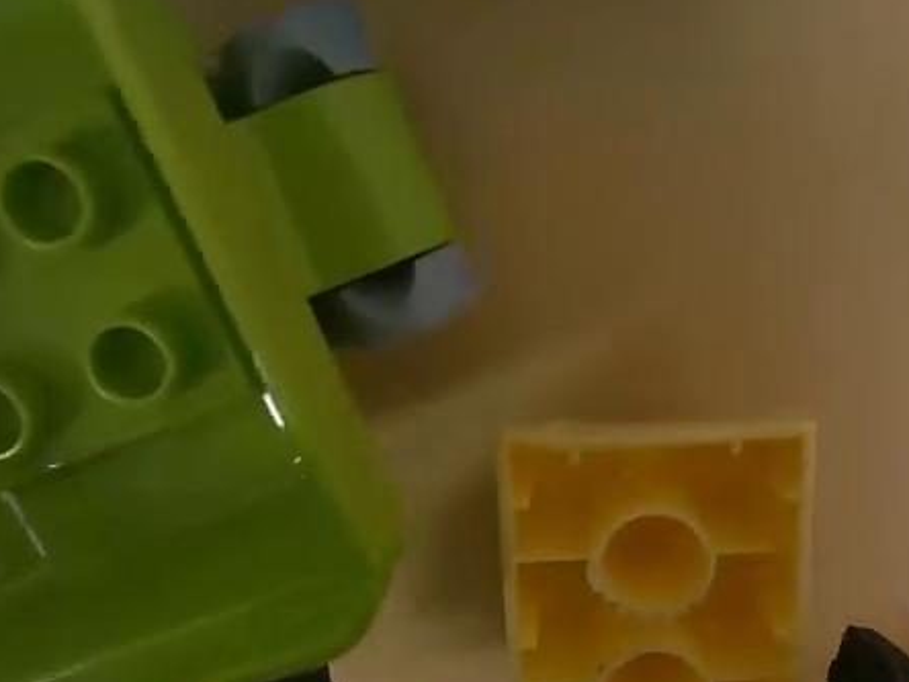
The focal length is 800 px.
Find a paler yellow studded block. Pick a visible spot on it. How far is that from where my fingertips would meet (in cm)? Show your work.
Where the fingertips would meet: at (568, 681), depth: about 9.5 cm
Paler yellow studded block: at (654, 541), depth: about 9.1 cm
Ahead = object depth - fingertip depth = 9.1 - 9.5 = -0.4 cm
Right of the fingertips: about 1.0 cm
Down from the fingertips: about -1.7 cm
Distance = sqrt(ahead^2 + right^2 + down^2) = sqrt((-0.4)^2 + 1.0^2 + (-1.7)^2) = 2.0 cm
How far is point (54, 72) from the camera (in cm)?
7.6
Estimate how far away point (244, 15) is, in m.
0.09
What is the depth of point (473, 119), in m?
0.10
